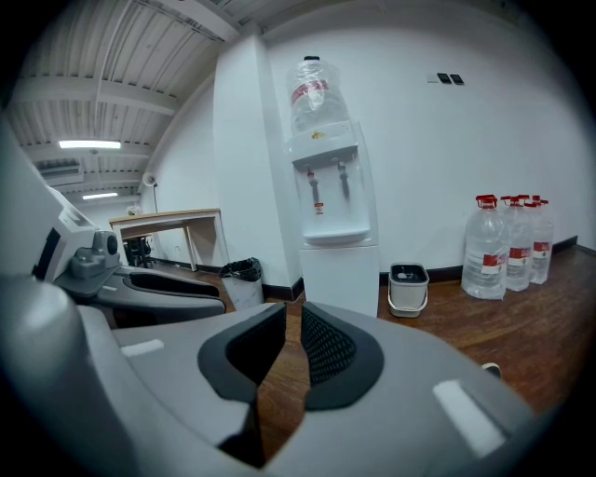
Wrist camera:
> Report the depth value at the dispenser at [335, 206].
around 48.7 cm
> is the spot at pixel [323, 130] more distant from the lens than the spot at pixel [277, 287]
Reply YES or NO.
NO
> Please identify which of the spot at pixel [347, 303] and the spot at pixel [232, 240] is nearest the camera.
the spot at pixel [347, 303]
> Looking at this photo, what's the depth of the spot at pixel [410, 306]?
around 46.5 cm
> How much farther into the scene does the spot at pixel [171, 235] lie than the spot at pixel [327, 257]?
around 159.3 cm
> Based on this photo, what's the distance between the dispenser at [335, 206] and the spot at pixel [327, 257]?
around 18.8 cm
